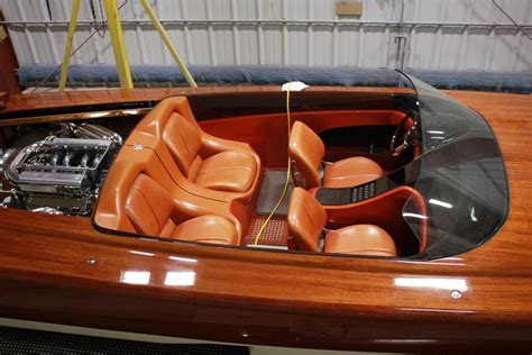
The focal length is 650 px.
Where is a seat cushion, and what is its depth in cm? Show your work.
Pixel: (360, 240)
Edge pixels: (326, 239), (394, 243)
Size in pixels = sqrt((394 - 326)^2 + (243 - 239)^2) = 68 px
Actual size: about 44.7 cm
Depth = focal length * actual size / size in pixels = 650 * 44.7 / 68 = 427.3 cm
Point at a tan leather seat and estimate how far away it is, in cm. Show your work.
Pixel: (159, 203)
Edge pixels: (106, 182), (240, 235)
Size in pixels = sqrt((240 - 106)^2 + (235 - 182)^2) = 144 px
Actual size: about 96.0 cm
Depth = focal length * actual size / size in pixels = 650 * 96.0 / 144 = 433.3 cm
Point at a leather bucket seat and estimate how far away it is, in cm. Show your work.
Pixel: (198, 153)
Edge pixels: (143, 118), (254, 191)
Size in pixels = sqrt((254 - 143)^2 + (191 - 118)^2) = 133 px
Actual size: about 102.0 cm
Depth = focal length * actual size / size in pixels = 650 * 102.0 / 133 = 498.5 cm
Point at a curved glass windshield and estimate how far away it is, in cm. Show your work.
Pixel: (457, 176)
Edge pixels: (443, 93), (461, 251)
Size in pixels = sqrt((461 - 443)^2 + (251 - 93)^2) = 159 px
Actual size: about 96.8 cm
Depth = focal length * actual size / size in pixels = 650 * 96.8 / 159 = 395.7 cm
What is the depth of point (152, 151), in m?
4.397
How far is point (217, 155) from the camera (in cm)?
527.9
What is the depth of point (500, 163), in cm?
410.4
